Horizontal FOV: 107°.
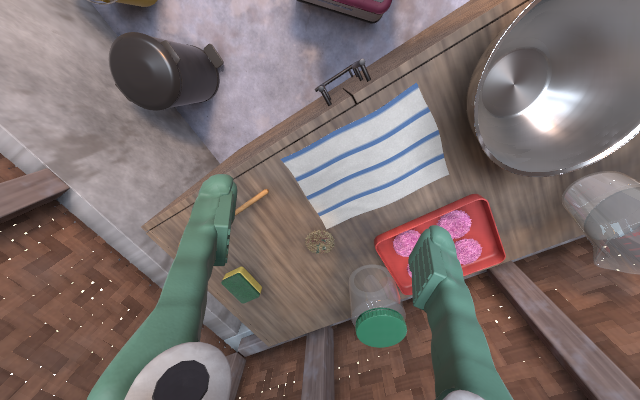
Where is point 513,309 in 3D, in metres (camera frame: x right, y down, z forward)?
(0.485, 0.275, 0.603)

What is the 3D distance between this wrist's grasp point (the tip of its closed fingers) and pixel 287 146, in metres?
0.402

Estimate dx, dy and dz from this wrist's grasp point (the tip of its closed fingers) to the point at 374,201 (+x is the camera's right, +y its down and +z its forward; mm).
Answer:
(120, -9, 414)

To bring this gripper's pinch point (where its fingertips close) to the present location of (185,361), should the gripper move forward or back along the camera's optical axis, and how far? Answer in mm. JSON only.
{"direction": "back", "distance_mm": 86}

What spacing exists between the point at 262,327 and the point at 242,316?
0.248 feet

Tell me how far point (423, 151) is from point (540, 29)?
244 millimetres

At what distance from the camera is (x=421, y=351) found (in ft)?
2.088

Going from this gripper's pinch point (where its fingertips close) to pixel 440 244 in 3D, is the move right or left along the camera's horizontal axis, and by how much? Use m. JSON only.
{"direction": "right", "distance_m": 0.055}

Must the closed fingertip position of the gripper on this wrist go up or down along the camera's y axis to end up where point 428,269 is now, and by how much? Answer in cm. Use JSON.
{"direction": "down", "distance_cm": 1.8}

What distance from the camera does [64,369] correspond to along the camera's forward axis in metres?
0.560

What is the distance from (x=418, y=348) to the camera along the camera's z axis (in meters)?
0.646

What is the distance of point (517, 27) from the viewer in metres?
0.368

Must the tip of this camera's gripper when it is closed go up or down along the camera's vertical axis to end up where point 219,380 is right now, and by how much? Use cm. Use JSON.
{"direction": "down", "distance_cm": 2.4}

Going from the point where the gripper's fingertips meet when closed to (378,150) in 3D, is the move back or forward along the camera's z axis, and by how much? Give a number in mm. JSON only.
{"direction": "forward", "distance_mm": 360}

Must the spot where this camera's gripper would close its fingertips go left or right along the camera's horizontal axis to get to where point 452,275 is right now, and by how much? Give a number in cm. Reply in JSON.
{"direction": "right", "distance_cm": 5.3}

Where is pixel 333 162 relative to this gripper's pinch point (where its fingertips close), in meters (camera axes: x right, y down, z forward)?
(0.024, -0.092, 0.375)

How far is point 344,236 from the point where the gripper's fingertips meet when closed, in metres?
0.471

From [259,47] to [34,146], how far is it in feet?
2.906

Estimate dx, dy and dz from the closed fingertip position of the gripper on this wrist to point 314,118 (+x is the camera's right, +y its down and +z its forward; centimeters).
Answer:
(-1.6, -17.4, 34.1)

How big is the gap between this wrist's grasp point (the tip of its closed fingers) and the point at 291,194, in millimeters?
420
